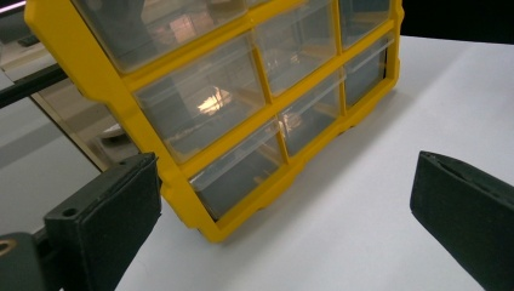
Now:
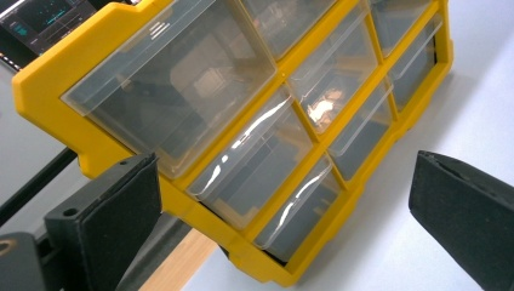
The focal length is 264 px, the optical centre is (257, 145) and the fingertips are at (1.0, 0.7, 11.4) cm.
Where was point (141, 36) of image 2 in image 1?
out of view
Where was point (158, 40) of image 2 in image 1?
out of view
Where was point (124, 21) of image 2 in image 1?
out of view
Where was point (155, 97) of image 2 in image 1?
out of view
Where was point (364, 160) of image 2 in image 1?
[309, 143]
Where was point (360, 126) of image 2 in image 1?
[312, 101]
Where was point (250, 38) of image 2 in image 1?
out of view
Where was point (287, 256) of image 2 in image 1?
[219, 214]
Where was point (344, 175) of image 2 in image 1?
[289, 150]
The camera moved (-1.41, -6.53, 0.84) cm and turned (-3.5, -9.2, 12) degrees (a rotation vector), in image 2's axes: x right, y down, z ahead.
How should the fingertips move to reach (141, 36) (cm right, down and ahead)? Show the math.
Match in image 1: out of view, so can't triangulate
Depth: about 14.2 cm
Right of the camera = (x - centre x) * depth / focal length = (141 - 257) * 14.2 / 264 = -6.2 cm
Down from the camera = (y - centre y) * depth / focal length = (36 - 145) * 14.2 / 264 = -5.9 cm
From the fingertips = (right, down, depth) - fingertips = (-6.2, -5.9, 14.2) - (1.0, 0.7, 11.4) = (-7.2, -6.6, 2.8) cm
Would closing now pinch that exact spot? no
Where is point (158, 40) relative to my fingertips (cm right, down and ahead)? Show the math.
Match in image 1: out of view, so can't triangulate
Depth: about 14.8 cm
Right of the camera = (x - centre x) * depth / focal length = (158 - 257) * 14.8 / 264 = -5.5 cm
Down from the camera = (y - centre y) * depth / focal length = (40 - 145) * 14.8 / 264 = -5.9 cm
From the fingertips = (right, down, depth) - fingertips = (-5.5, -5.9, 14.8) - (1.0, 0.7, 11.4) = (-6.5, -6.6, 3.4) cm
Would closing now pinch that exact spot? no
